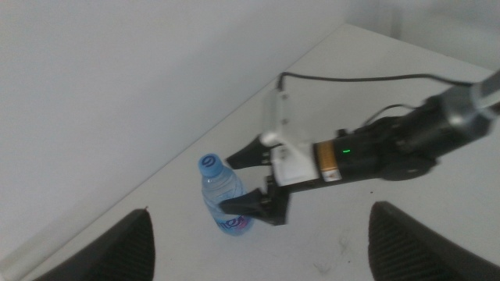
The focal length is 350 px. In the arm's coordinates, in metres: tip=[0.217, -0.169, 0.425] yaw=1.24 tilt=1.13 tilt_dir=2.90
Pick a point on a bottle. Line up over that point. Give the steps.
Bottle: pixel (223, 194)
Where the gripper would land: below the image
Offset right in the image ≈ -0.106 m
Offset up in the image ≈ 0.222 m
Image right, in the arm's axes = (cos(yaw), sin(yaw)) = (cos(1.24), sin(1.24)) = (0.325, 0.946)
Image up, in the arm's axes = (-sin(yaw), cos(yaw)) = (-0.946, 0.325)
Move = offset right × image right + offset up × image up = -0.106 × (0.325, 0.946) + 0.222 × (-0.946, 0.325) = (-0.244, -0.028) m
New position = tip + move = (0.217, -0.169) + (-0.244, -0.028) = (-0.027, -0.197) m
Distance to move = √((-0.244)² + (-0.028)²) = 0.246 m
Lined up before the move (within 0.02 m)? 0.246 ≥ 0.02, so no
